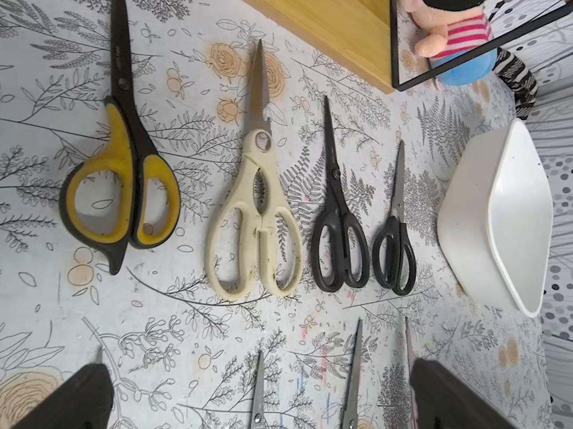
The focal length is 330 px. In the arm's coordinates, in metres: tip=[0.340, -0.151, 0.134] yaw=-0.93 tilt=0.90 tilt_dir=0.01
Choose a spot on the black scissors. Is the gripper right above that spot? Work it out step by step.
Black scissors: at (337, 218)
Where the gripper would land: (130, 321)
Gap right in the picture ≈ 0.172 m
Gap up in the picture ≈ 0.069 m
Picture right, in the arm's axes = (cos(yaw), sin(yaw)) = (cos(-0.93), sin(-0.93)) = (0.598, -0.802)
Picture up, in the arm's axes = (-sin(yaw), cos(yaw)) = (0.802, 0.598)
Move = gap right × picture right + gap up × picture up = 0.172 × (0.598, -0.802) + 0.069 × (0.802, 0.598) = (0.158, -0.097) m
New position = tip + move = (0.340, -0.151) + (0.158, -0.097) = (0.498, -0.248) m
Distance to move = √(0.158² + (-0.097)²) = 0.185 m
Lined up (within 0.02 m)? 0.185 ≥ 0.02, so no
